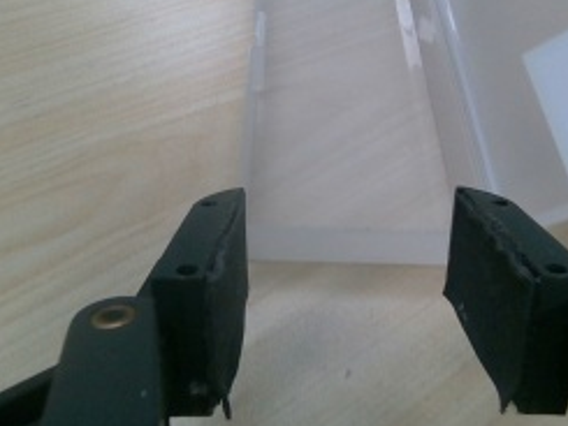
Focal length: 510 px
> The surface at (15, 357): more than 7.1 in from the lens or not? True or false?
False.
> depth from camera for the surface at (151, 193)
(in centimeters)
16.3 cm.
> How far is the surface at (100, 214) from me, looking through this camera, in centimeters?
15.9 cm.
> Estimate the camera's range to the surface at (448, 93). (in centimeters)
19.1 cm.
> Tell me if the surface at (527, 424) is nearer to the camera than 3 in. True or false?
False.
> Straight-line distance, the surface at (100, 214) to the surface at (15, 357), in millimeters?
47 mm.
